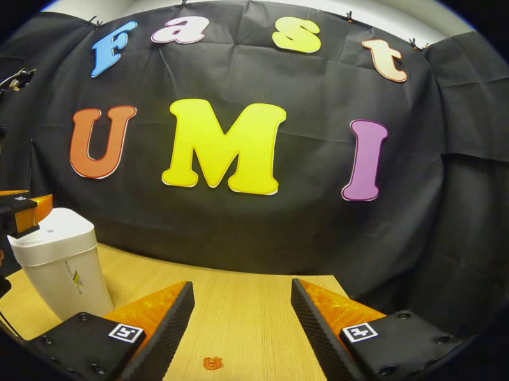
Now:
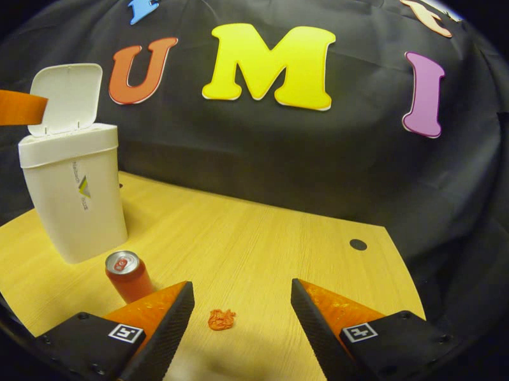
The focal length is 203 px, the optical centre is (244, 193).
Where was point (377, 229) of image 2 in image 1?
[326, 278]
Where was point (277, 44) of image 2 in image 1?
[231, 127]
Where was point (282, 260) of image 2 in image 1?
[247, 316]
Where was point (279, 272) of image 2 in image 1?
[246, 325]
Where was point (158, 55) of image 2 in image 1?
[117, 126]
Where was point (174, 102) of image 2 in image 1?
[135, 181]
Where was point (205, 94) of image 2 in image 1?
[165, 180]
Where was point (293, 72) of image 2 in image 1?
[245, 159]
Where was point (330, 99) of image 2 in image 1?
[277, 183]
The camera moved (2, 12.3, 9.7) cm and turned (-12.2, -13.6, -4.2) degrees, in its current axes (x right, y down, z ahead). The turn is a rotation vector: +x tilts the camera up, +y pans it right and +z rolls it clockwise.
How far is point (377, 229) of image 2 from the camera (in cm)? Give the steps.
In image 1: (326, 278)
Lens distortion: too large to triangulate
Depth by eye ≈ 53.8 cm
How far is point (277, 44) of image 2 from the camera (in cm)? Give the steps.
In image 1: (231, 127)
Lens distortion: too large to triangulate
Depth by eye ≈ 40.1 cm
